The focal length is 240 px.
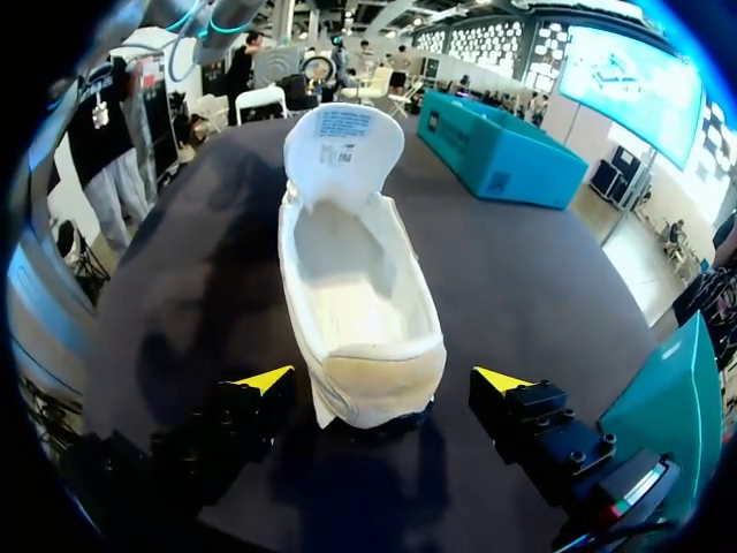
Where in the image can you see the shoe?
(357, 300)

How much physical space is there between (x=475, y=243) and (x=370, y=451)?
281mm

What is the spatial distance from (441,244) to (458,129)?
29.0 cm

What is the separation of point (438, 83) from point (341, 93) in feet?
13.715

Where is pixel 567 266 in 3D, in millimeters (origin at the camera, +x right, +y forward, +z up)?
(307, 324, 28)

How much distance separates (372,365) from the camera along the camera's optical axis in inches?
3.41

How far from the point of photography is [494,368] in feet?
0.683

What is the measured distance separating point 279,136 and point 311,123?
1.872 feet

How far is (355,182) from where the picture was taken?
157mm

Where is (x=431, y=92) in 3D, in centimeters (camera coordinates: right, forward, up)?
(12.4, 49.2, 50.9)

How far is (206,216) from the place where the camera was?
29.6 cm

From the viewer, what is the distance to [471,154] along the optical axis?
38.6 cm

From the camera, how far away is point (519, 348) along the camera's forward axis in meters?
0.224

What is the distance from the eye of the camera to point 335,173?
0.148 metres

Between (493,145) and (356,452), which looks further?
(493,145)

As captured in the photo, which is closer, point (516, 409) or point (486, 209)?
point (516, 409)

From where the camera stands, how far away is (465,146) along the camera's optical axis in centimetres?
39.7

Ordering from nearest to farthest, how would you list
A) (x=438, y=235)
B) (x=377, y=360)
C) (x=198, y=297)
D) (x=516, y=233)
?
(x=377, y=360) < (x=198, y=297) < (x=438, y=235) < (x=516, y=233)
